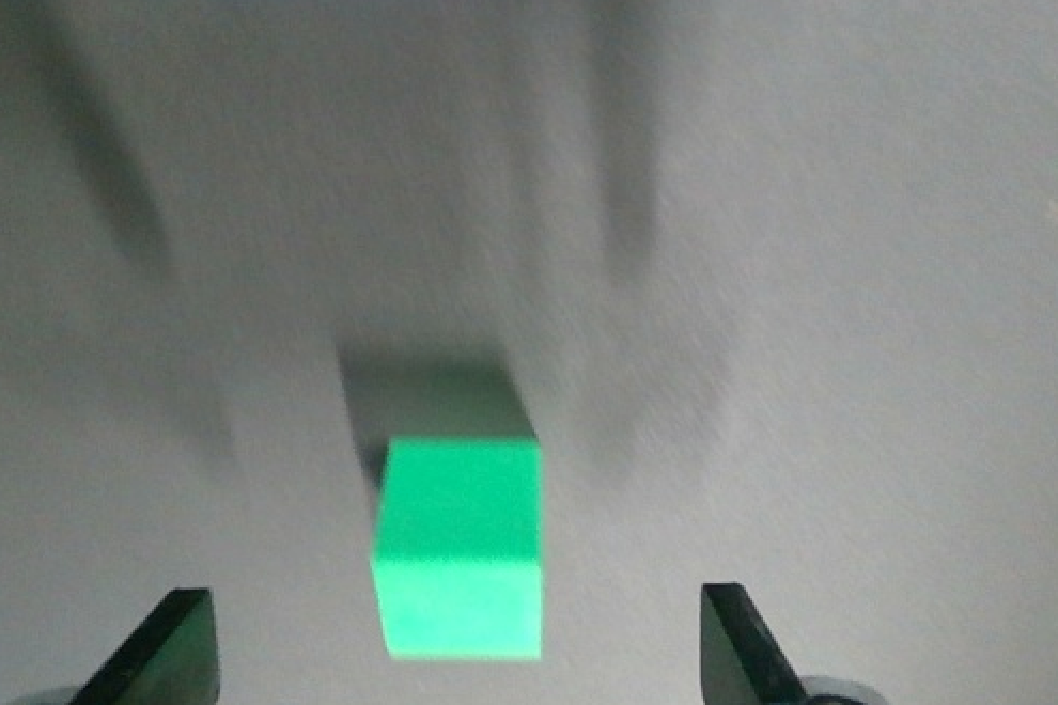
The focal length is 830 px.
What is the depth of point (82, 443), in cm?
19.5
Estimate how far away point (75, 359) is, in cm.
17.9
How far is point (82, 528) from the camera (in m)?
0.215
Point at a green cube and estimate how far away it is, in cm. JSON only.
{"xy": [456, 543], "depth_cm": 16.6}
